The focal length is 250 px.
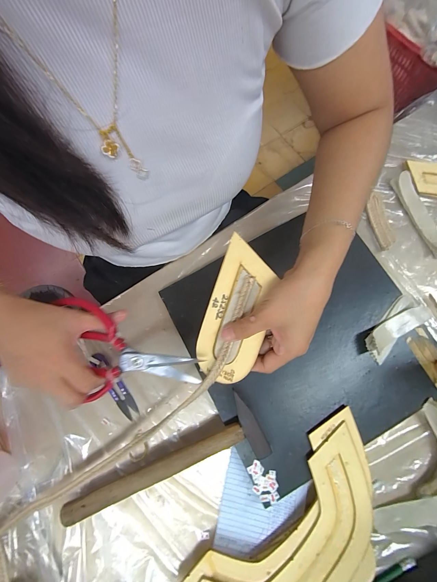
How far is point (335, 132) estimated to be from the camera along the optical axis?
280 millimetres

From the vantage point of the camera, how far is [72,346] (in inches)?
10.86

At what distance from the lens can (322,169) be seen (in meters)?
0.288

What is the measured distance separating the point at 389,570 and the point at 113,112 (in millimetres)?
549

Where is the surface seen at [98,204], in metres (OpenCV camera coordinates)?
(-0.095, -0.069, 0.202)

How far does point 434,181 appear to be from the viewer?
42.4 centimetres

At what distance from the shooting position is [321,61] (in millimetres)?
217

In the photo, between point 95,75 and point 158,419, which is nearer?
point 95,75

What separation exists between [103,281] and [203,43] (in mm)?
358

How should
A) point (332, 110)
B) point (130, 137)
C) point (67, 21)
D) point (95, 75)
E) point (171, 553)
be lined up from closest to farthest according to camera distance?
1. point (67, 21)
2. point (95, 75)
3. point (130, 137)
4. point (332, 110)
5. point (171, 553)

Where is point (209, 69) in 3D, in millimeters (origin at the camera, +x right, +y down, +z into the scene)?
(-7, -159, 182)

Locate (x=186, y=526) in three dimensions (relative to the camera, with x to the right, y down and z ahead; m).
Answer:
(-0.039, 0.285, 0.308)

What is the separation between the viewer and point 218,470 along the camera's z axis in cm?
32.7

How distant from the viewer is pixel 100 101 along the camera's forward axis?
0.166 metres

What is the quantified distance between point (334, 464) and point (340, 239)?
0.265 m

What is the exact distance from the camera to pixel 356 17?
0.633 ft

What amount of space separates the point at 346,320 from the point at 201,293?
0.204 m

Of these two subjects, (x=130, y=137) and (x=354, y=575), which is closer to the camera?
(x=130, y=137)

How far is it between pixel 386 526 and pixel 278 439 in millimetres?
156

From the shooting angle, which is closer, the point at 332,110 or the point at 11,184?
the point at 11,184

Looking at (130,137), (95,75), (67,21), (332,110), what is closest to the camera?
(67,21)

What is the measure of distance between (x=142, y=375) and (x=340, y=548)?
1.007 feet

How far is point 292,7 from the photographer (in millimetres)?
180
